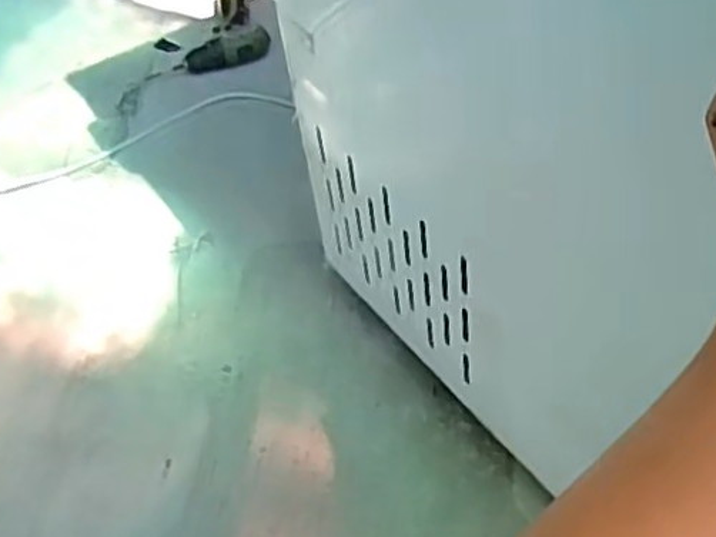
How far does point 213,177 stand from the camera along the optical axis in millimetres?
1266

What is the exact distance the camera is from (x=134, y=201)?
1.25 m

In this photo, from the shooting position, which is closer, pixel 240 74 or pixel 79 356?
pixel 79 356

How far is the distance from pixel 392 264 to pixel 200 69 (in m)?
0.69

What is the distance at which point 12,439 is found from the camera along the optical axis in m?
1.02

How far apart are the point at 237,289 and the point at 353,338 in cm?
16.8

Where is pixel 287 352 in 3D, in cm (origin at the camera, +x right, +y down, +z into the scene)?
(-8.4, 10.0, 107.2)

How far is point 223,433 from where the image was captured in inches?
39.56

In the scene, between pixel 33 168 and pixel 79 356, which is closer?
pixel 79 356

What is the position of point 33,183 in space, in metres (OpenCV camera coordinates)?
(-0.469, -0.124, 1.291)

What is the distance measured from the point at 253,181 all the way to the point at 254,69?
26.2 cm

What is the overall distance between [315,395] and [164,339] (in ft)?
0.69

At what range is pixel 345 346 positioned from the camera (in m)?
1.07

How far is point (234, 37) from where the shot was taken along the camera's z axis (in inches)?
56.24

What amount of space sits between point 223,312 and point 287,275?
9.4 cm

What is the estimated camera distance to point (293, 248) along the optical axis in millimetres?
1159

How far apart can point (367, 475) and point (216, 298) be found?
314mm

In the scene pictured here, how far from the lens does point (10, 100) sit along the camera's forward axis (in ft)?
4.58

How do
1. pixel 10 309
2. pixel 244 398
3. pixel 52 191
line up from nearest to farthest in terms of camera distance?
1. pixel 244 398
2. pixel 10 309
3. pixel 52 191

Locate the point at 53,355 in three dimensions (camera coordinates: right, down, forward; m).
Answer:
(-0.371, 0.106, 1.086)

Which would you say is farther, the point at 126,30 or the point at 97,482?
the point at 126,30

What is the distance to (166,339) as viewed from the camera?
1099 mm

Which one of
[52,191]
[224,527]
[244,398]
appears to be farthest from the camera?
[52,191]
